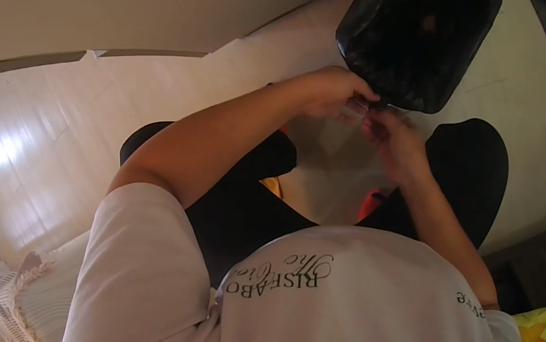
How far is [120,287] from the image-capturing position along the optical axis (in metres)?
0.151

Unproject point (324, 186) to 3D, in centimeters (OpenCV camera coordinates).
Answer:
(13.9, 3.9, 77.6)

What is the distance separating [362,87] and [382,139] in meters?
0.097

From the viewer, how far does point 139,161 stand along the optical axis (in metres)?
0.275

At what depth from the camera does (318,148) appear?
29.54 inches

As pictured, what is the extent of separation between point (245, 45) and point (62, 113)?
745 mm

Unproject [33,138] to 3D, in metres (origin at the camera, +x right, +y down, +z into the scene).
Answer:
(-1.020, -0.193, 0.956)

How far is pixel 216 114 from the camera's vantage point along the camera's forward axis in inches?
12.05

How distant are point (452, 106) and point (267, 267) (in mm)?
688

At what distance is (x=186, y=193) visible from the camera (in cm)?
30.2

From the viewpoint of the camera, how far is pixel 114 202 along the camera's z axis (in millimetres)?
227

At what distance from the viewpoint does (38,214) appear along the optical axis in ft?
3.762

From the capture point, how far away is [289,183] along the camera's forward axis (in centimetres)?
80.6

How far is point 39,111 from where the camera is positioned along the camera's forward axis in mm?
905

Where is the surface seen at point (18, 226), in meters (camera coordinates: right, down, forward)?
(-1.534, 0.277, 1.251)
